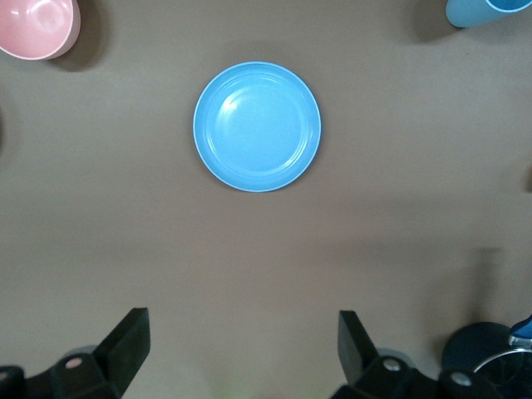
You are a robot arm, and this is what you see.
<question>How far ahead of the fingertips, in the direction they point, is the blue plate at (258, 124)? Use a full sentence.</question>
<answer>The along-axis distance from the fingertips to the blue plate works out to 36.8 cm.</answer>
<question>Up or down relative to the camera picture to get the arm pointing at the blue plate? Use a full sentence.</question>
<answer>For the fingers to point right at the blue plate, the wrist-cam view says move up.</answer>
